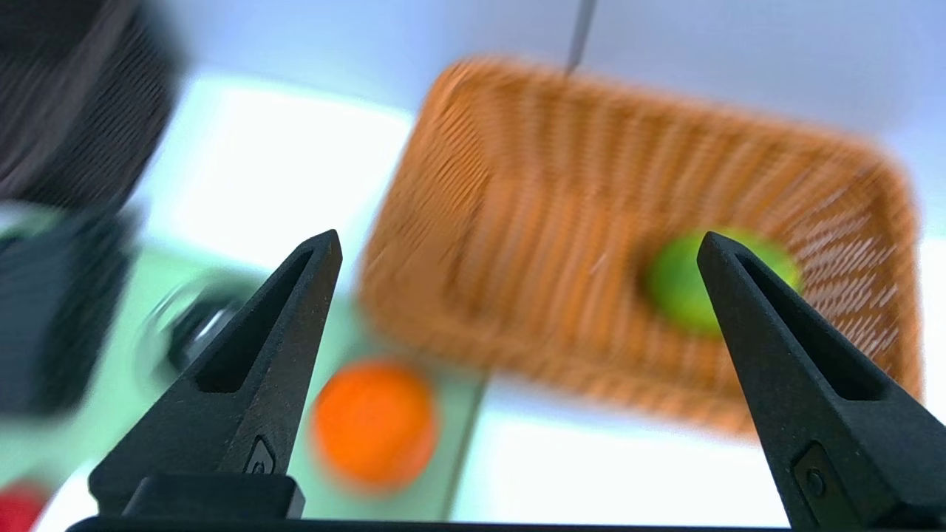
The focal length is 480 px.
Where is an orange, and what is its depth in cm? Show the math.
Position in the image: (372, 429)
Opposite edges: (346, 482), (405, 365)
Span in pixels = sqrt((405 - 346)^2 + (482 - 365)^2) = 131 px
Physical span: about 6.7 cm
Depth = focal length * physical span / span in pixels = 480 * 6.7 / 131 = 24.5 cm
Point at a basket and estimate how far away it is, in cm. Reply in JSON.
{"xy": [563, 171], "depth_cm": 36.8}
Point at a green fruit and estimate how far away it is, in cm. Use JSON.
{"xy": [675, 279], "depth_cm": 29.3}
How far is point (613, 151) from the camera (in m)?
0.34
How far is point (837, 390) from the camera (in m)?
0.09
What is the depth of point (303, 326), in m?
0.10
